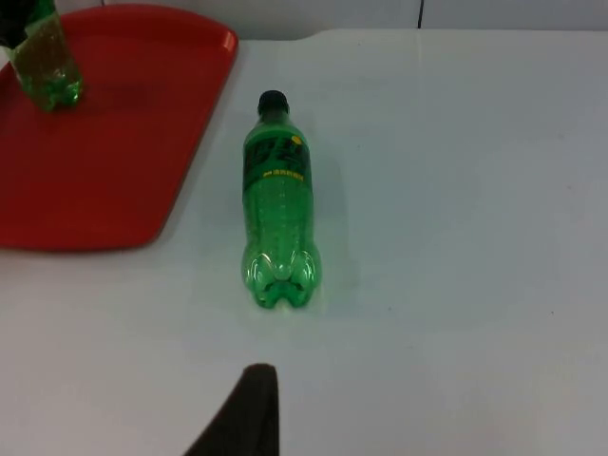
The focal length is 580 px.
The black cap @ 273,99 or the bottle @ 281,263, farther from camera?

the black cap

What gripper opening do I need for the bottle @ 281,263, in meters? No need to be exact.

0.06 m

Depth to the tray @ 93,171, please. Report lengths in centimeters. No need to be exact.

57 cm

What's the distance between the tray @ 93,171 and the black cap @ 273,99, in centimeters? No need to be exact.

19 cm

